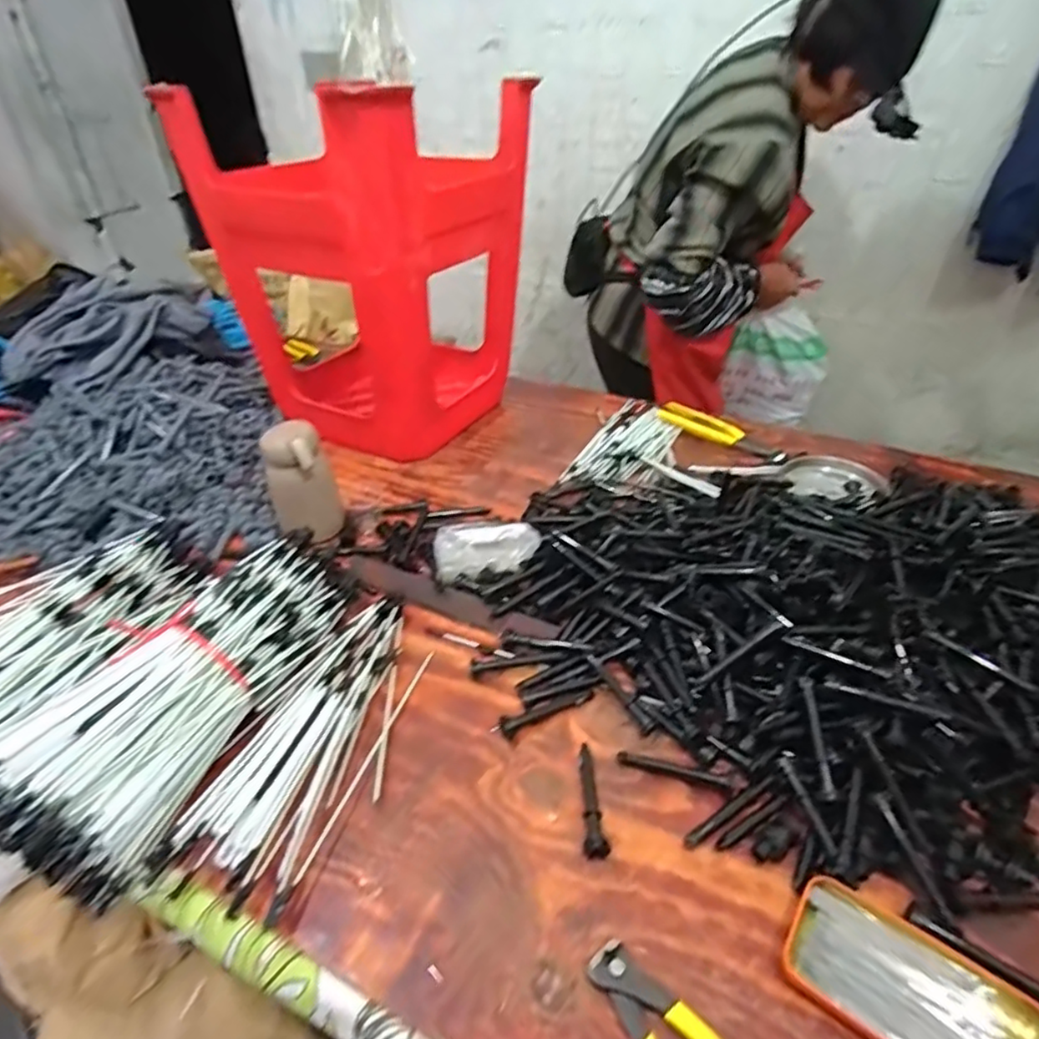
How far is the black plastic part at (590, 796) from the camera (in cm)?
50.5
